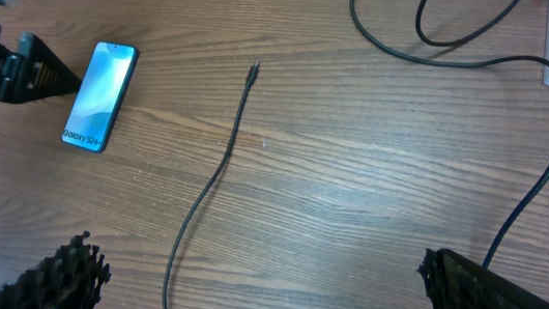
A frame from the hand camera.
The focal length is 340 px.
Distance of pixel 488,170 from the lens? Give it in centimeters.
around 34.2 cm
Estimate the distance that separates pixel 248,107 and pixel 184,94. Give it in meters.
around 0.092 m
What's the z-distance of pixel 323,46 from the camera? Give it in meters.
around 0.410 m
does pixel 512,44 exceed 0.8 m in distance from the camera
no
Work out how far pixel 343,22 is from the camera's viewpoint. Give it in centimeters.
around 40.9 cm
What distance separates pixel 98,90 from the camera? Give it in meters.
around 0.468 m
